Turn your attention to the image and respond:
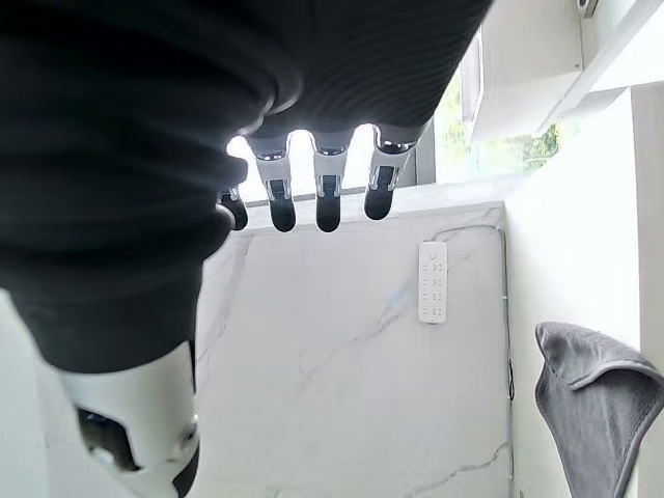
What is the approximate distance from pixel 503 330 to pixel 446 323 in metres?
0.12

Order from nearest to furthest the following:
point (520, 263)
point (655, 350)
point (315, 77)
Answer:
1. point (315, 77)
2. point (655, 350)
3. point (520, 263)

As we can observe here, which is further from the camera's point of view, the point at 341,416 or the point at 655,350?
the point at 341,416

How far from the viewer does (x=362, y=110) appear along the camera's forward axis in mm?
72

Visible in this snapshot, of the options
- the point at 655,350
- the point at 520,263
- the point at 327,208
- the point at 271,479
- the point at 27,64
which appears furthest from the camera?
the point at 271,479

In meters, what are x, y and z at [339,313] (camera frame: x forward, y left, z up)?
(0.841, -0.062, -0.127)

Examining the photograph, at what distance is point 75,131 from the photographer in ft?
0.14

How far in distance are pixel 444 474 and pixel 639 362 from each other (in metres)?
0.65

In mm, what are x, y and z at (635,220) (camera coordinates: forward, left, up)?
(280, -275, 38)

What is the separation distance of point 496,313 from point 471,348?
0.10 meters

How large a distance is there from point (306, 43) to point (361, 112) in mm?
22

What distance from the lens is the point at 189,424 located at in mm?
68

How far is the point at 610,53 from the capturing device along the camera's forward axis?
0.46 metres

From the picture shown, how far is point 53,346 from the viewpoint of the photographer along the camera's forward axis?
0.05 metres

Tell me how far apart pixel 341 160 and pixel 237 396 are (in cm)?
93.6

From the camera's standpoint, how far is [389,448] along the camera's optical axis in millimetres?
809

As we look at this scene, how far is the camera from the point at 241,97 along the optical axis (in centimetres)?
5.1

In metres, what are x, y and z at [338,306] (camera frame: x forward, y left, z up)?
(0.842, -0.059, -0.108)

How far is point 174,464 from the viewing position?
9.3 centimetres

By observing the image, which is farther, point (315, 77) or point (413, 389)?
point (413, 389)

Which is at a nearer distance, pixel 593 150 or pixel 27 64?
pixel 27 64

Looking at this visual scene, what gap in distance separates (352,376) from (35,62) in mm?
864

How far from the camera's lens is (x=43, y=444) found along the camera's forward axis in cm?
99.9
